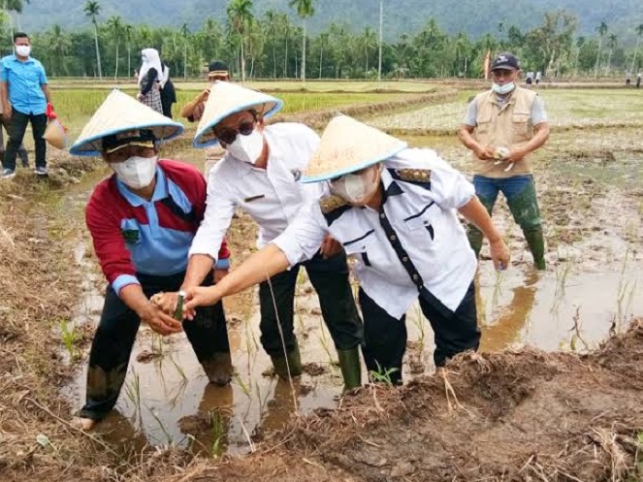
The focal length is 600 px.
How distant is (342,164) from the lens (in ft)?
6.84

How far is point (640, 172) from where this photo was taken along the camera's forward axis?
8.83 meters

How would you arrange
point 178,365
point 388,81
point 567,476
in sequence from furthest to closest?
point 388,81 > point 178,365 > point 567,476

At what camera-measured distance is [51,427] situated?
242cm

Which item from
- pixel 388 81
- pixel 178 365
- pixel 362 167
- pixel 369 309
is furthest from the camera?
pixel 388 81

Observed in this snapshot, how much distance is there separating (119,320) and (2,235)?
279cm

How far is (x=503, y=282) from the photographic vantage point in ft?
15.2

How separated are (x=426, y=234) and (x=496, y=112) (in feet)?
8.26

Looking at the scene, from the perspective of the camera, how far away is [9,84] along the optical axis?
22.6ft

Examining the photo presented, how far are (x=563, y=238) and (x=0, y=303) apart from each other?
4.65 m

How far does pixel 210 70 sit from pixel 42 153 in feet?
10.2

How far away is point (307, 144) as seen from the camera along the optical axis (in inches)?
108

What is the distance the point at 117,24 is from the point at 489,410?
60.4m

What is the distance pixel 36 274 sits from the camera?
4677mm

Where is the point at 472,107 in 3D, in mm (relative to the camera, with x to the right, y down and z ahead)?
(1173, -1038, 4670)

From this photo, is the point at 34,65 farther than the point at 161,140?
Yes

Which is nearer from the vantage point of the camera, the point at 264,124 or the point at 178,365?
the point at 264,124

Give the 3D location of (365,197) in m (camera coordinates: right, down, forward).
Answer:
(0.16, -0.16, 2.20)

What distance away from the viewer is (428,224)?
7.67ft

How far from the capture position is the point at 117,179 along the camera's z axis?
259 cm

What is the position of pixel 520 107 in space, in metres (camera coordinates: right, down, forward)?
(1.46, -0.98, 4.42)

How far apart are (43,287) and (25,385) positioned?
1847 mm

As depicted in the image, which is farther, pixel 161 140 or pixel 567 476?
pixel 161 140
